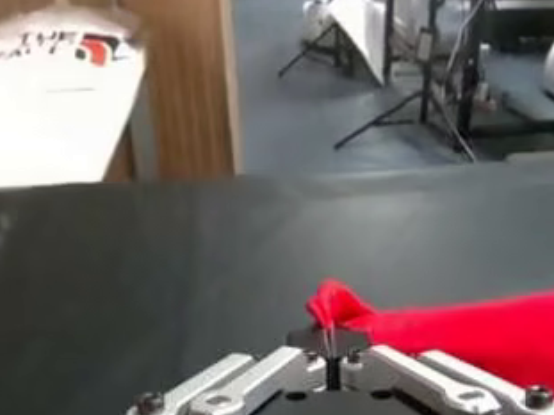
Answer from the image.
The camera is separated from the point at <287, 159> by 241.2 cm.
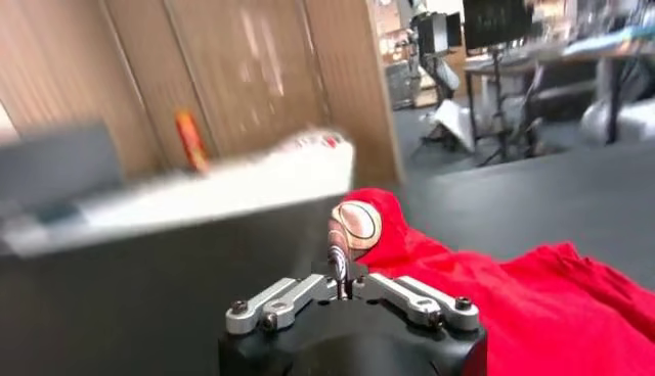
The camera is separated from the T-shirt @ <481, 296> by 25.3 cm.
